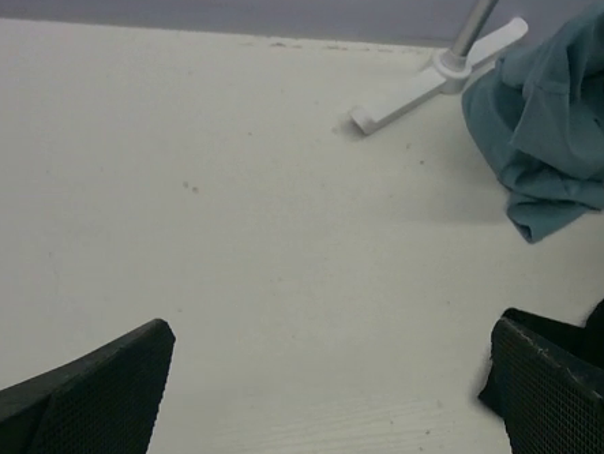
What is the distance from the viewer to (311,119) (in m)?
0.634

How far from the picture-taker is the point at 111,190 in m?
0.536

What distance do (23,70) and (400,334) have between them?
18.98 inches

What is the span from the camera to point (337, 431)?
0.435 metres

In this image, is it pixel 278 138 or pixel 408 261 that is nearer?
pixel 408 261

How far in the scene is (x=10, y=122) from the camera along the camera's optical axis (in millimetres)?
562

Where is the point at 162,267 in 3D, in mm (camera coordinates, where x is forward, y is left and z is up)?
(497, 126, -38)

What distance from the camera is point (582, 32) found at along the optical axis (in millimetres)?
403

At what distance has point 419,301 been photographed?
51.8 cm

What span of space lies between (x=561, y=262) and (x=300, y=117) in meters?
0.342

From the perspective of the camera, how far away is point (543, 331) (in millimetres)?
505

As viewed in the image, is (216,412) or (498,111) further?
(498,111)

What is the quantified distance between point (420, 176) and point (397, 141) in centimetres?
5.6

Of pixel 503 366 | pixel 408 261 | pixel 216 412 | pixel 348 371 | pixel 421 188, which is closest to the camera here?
pixel 503 366

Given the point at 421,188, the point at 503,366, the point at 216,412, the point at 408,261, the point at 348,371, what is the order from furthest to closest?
the point at 421,188 → the point at 408,261 → the point at 348,371 → the point at 216,412 → the point at 503,366

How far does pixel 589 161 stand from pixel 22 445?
1.985ft

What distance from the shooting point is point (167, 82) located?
2.061 feet

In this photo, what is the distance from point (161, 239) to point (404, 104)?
0.329m

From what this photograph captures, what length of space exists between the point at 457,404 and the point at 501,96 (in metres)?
0.372

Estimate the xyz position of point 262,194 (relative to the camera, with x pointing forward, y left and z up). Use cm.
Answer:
(56.2, 4.0, 3.3)

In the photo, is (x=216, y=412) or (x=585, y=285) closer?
(x=216, y=412)

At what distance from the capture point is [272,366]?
0.460 metres

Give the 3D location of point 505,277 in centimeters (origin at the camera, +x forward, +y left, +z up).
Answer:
(55.2, -21.9, -5.4)
